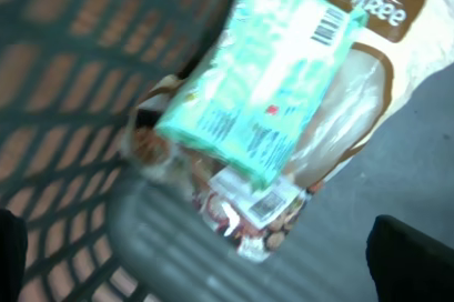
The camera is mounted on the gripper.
**How far are you from the white label at 262,203? Measure from the fingertips.**
roughly 151 millimeters

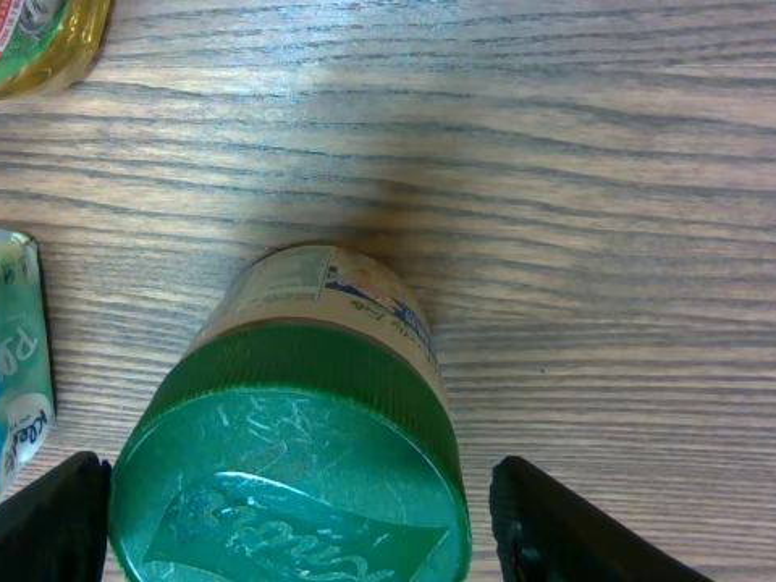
**How far are you from the green ribbed lid at 286,476? Measure from the fingertips.**
roughly 14 millimeters

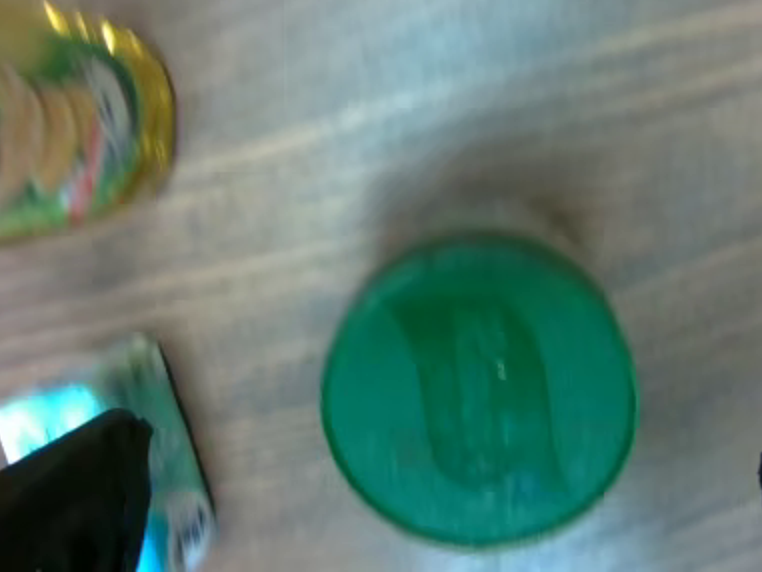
**How far are you from the snack packet at 7,99? Measure from the fingertips.**
roughly 122 millimeters

